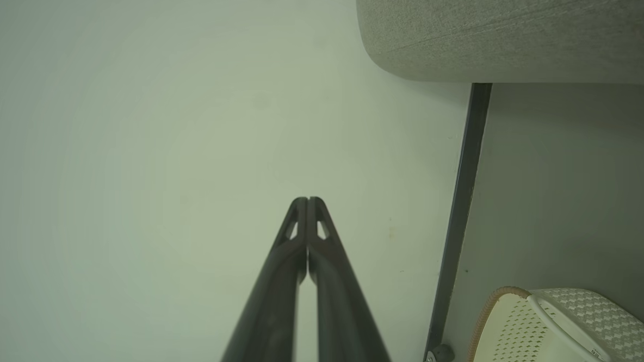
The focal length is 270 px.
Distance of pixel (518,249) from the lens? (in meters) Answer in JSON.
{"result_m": 0.532}

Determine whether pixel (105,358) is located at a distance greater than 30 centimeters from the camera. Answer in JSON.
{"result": true}

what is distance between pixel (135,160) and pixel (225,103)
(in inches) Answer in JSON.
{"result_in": 8.5}

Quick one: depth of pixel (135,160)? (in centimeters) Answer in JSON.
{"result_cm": 52.3}

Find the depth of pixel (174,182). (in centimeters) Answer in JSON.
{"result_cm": 55.1}

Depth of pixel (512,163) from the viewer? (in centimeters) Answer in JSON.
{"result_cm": 54.5}

